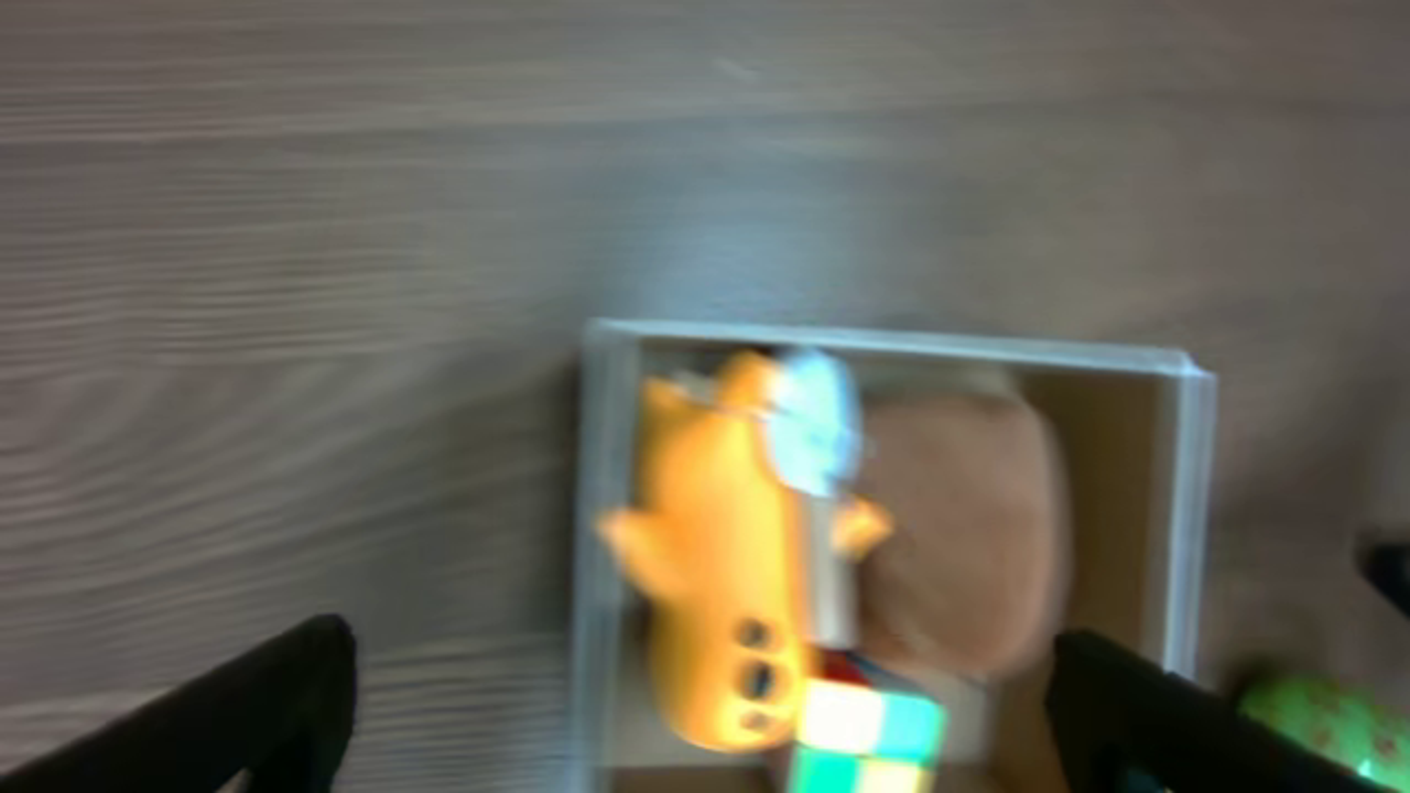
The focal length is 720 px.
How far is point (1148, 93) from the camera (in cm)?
33.0
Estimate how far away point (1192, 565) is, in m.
0.342
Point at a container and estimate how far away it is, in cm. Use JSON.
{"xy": [1124, 397], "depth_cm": 24.6}
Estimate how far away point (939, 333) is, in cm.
31.9
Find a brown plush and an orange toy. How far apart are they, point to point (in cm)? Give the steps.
Brown plush: at (961, 472), depth: about 23.7 cm
Orange toy: at (708, 547), depth: about 24.5 cm
Offset across the image: about 8.8 cm
Depth offset = 24.5 - 23.7 = 0.8 cm
Distance = sqrt(offset across the image^2 + depth offset^2) = sqrt(8.8^2 + 0.8^2) = 8.8 cm
